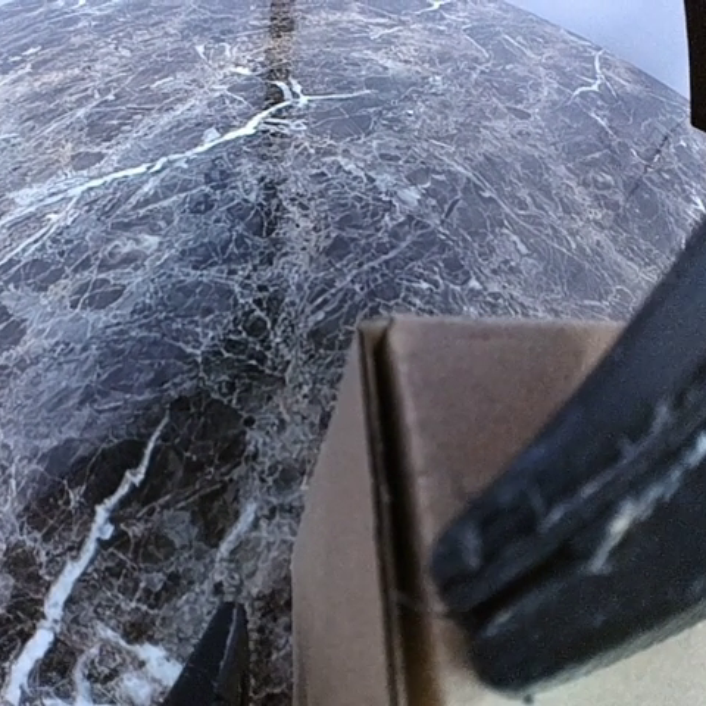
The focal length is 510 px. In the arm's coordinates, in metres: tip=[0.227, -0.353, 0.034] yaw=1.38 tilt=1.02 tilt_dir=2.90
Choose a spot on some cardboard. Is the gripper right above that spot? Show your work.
Cardboard: at (441, 396)
Going straight down, the gripper lands at: (298, 626)
Offset right in the picture ~ 0.007 m
Offset up in the picture ~ 0.016 m
Picture right, in the arm's axes = (cos(yaw), sin(yaw)) = (cos(1.38), sin(1.38)) = (0.190, 0.982)
Picture up, in the arm's axes = (-sin(yaw), cos(yaw)) = (-0.982, 0.190)
Move = offset right * picture right + offset up * picture up = 0.007 * (0.190, 0.982) + 0.016 * (-0.982, 0.190) = (-0.014, 0.010) m
New position = tip + move = (0.227, -0.353) + (-0.014, 0.010) = (0.213, -0.343) m
Length of the move = sqrt((-0.014)**2 + 0.010**2) = 0.017 m
Lined up (within 0.02 m)? 0.017 < 0.02, so yes
